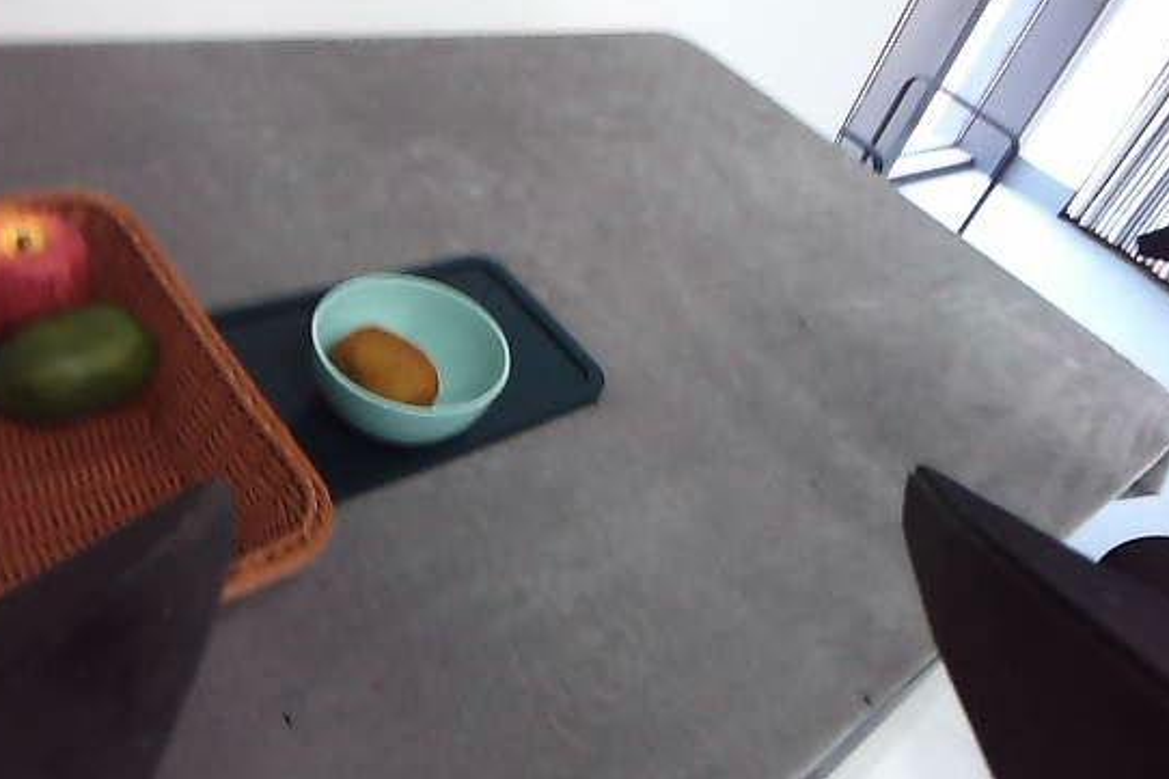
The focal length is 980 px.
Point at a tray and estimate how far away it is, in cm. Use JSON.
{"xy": [553, 380], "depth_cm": 68.8}
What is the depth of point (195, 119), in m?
0.804
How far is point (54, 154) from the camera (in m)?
0.709
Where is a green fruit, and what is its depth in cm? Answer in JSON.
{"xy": [78, 361], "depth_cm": 49.5}
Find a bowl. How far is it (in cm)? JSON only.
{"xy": [443, 322], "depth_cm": 63.8}
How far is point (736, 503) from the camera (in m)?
0.655
